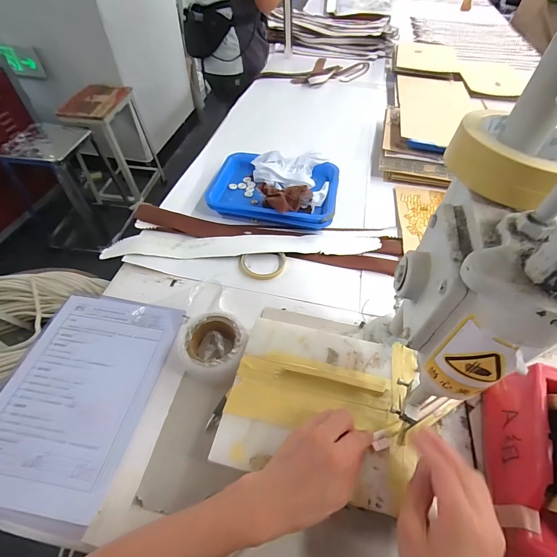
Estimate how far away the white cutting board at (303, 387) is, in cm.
39.9
